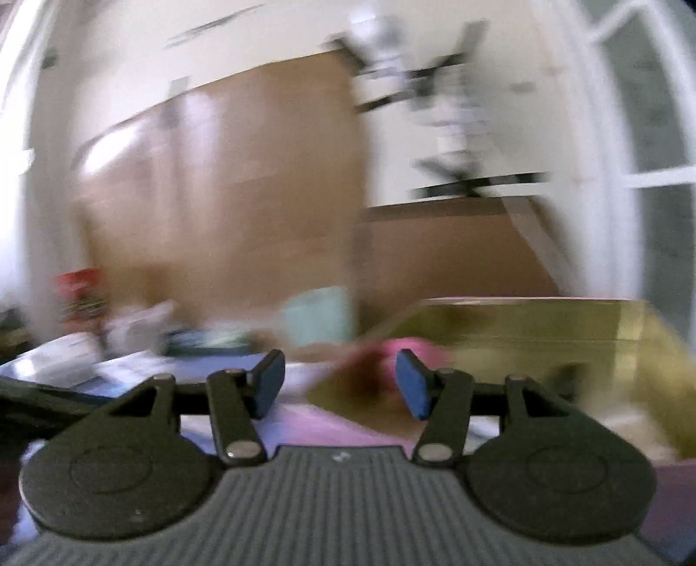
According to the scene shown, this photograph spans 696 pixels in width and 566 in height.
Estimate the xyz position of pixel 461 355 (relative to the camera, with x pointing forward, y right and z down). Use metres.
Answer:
(0.397, 0.162, 0.101)

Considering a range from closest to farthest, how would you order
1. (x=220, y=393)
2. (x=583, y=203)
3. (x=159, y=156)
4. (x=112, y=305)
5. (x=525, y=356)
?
(x=220, y=393), (x=525, y=356), (x=583, y=203), (x=159, y=156), (x=112, y=305)

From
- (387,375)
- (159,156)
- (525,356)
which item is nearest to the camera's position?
(387,375)

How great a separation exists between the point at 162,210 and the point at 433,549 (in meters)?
0.725

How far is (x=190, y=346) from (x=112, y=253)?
0.362 metres

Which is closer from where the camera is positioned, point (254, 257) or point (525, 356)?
point (525, 356)

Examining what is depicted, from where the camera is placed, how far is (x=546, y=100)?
0.445m

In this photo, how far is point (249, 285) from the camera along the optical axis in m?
0.599

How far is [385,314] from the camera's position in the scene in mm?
519

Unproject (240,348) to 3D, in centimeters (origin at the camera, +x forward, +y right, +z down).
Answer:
(53.5, -17.0, 12.1)

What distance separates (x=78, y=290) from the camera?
49.2cm

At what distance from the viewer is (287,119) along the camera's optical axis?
0.532 meters

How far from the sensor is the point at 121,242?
2.122 feet

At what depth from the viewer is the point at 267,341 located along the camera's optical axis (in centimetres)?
58.3

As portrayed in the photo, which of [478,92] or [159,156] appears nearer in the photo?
[478,92]

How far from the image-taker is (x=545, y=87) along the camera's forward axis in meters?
0.440

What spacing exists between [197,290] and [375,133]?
0.461 m

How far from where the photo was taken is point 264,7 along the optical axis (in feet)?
1.682

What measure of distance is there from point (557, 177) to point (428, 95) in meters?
0.276

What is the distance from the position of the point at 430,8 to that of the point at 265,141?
0.433m

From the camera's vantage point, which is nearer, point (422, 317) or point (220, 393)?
point (220, 393)

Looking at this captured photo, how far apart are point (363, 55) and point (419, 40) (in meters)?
0.114

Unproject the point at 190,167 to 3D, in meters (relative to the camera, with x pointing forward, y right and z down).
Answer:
(0.583, -0.302, -0.226)
